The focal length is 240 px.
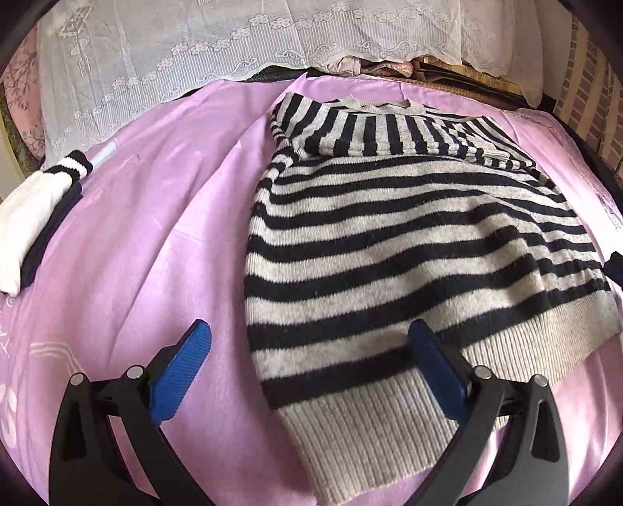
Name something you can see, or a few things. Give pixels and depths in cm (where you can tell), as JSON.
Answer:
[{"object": "black-and-grey striped sweater", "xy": [409, 241], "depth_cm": 14.2}, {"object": "brick wall", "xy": [595, 97]}, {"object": "pink sheet", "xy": [148, 241], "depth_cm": 15.7}, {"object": "white lace cover", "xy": [241, 42]}]

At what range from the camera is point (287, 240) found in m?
0.16

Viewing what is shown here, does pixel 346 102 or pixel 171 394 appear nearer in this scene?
pixel 171 394

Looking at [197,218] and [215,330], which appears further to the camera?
[197,218]

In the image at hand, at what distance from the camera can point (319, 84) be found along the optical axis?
41.7 cm

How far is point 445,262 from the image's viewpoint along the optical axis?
126 millimetres

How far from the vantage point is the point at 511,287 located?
11.1 cm

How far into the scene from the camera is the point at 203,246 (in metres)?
0.16

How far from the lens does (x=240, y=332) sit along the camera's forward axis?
0.401 feet

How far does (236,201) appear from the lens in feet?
0.62

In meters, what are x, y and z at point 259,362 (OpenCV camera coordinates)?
(-0.023, 0.050, 0.102)

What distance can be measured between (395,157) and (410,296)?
15.1 cm

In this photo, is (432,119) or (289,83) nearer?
(432,119)

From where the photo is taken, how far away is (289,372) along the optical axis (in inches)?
3.93

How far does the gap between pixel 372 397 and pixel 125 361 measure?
13.2 cm

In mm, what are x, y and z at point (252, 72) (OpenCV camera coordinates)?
(-157, -501, 500)

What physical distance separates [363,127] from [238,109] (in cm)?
25.5

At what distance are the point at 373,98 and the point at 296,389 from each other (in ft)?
1.58
